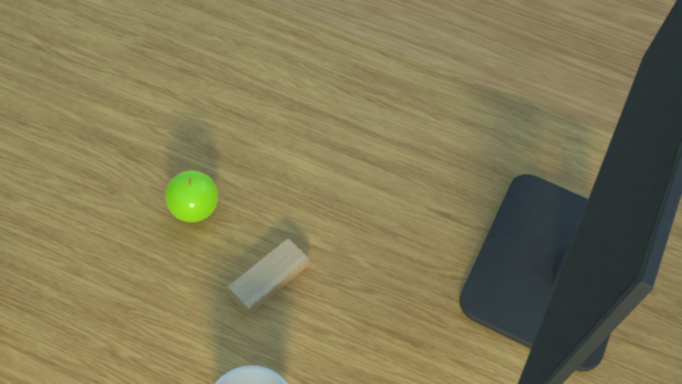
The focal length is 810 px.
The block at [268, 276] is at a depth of 90.1 centimetres.
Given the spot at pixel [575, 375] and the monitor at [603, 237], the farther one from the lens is the spot at pixel [575, 375].
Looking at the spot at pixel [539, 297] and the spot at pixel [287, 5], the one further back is the spot at pixel [287, 5].
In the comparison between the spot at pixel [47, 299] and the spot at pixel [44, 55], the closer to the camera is the spot at pixel [47, 299].
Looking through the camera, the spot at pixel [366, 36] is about 209.5 centimetres away.
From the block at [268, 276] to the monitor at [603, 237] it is 38.7 centimetres.
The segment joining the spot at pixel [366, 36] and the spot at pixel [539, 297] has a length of 129.0 centimetres.
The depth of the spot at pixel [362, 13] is 213.7 centimetres.
